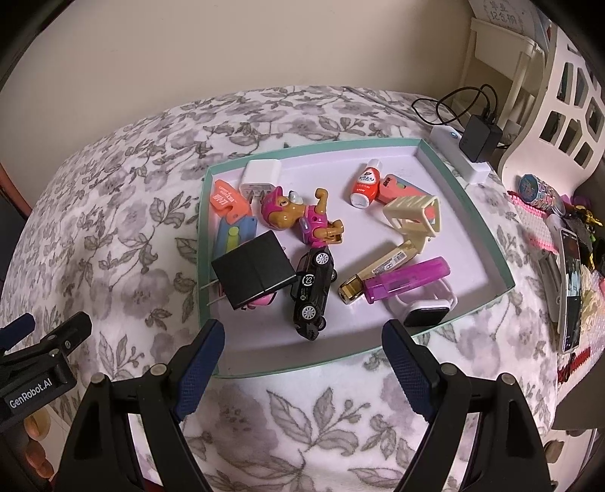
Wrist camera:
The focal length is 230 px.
### Suppose the orange bottle at (x=364, y=192) and the black adapter switched positions. On which side of the orange bottle at (x=364, y=192) would the black adapter then be, left or right?
Left

### A cursor meant for the black adapter was placed on the orange bottle at (x=364, y=192) by mistake. Which direction, as seen in this photo, corrects it: left or right?
Right

### Is the strip of image to the left of the purple lighter narrower than the strip to its right?
No

### To push the purple lighter off the nearer of the photo's left and right edges, which side of it do I poke, right or left?
Left

